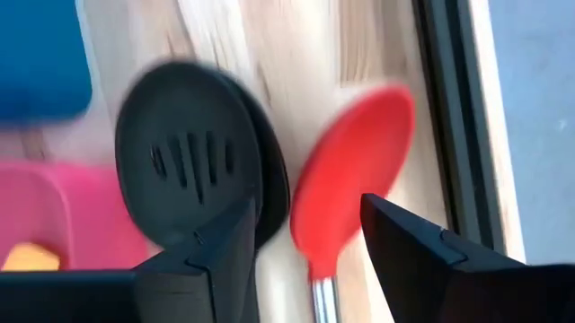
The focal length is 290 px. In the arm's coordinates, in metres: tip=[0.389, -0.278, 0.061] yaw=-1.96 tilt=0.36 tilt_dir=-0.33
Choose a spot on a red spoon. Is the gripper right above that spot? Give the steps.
Red spoon: pixel (354, 162)
Spot straight below the gripper: (310, 199)
Offset right in the image ≈ 0.021 m
Offset up in the image ≈ 0.016 m
Image right, in the arm's axes = (cos(yaw), sin(yaw)) = (cos(-1.96), sin(-1.96)) = (-0.379, -0.925)
Image up, in the arm's axes = (-sin(yaw), cos(yaw)) = (0.925, -0.379)
Move = offset right * image right + offset up * image up = 0.021 * (-0.379, -0.925) + 0.016 * (0.925, -0.379) = (0.007, -0.025) m
Target = tip + move = (0.389, -0.278) + (0.007, -0.025) = (0.396, -0.303) m
Distance to move = sqrt(0.007^2 + (-0.025)^2) = 0.026 m
Lined up (within 0.02 m)? 0.026 >= 0.02, so no
